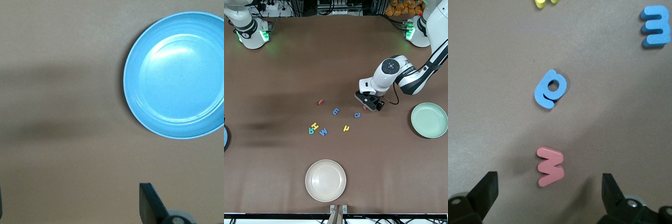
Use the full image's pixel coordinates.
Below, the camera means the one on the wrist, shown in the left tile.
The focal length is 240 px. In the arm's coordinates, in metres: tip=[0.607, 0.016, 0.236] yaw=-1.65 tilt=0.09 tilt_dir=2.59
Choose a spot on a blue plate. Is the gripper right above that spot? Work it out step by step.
Blue plate: at (188, 75)
Spot straight below the gripper: (84, 108)
Error right in the image ≈ 0.168 m
Error up in the image ≈ 0.055 m
Image right, in the arm's axes = (cos(yaw), sin(yaw)) = (cos(-1.65), sin(-1.65)) = (-0.079, -0.997)
Image up, in the arm's axes = (-sin(yaw), cos(yaw)) = (0.997, -0.079)
Move = error right × image right + error up × image up = 0.168 × (-0.079, -0.997) + 0.055 × (0.997, -0.079) = (0.042, -0.172) m
Goal = tip + move = (0.607, 0.016) + (0.042, -0.172) = (0.649, -0.156) m
Length of the move = √(0.042² + (-0.172)²) = 0.177 m
Lined up (within 0.02 m)? 0.177 ≥ 0.02, so no
